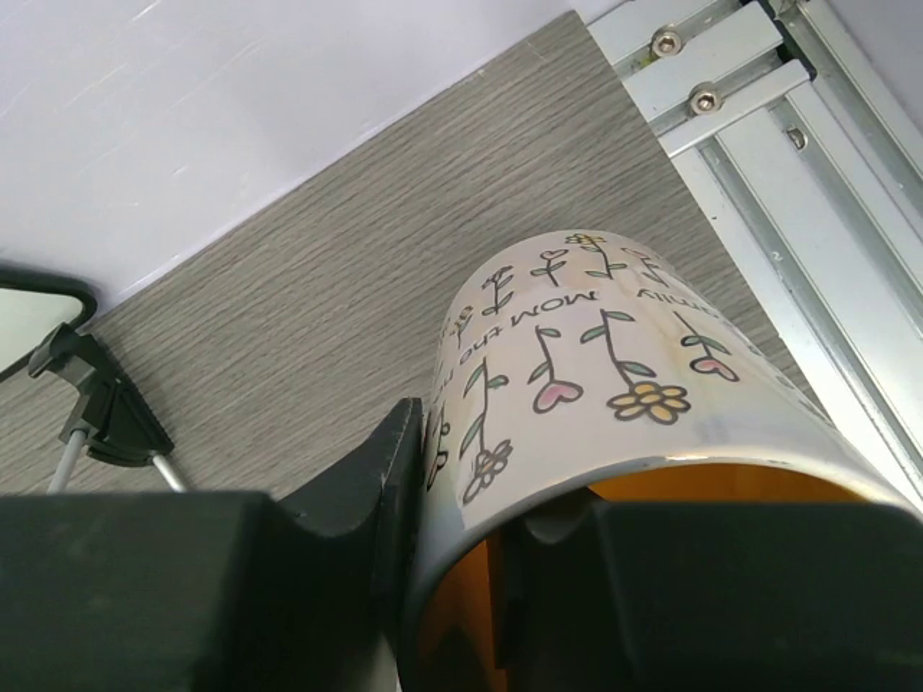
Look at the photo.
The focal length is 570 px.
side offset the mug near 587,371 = 0.9 inches to the right
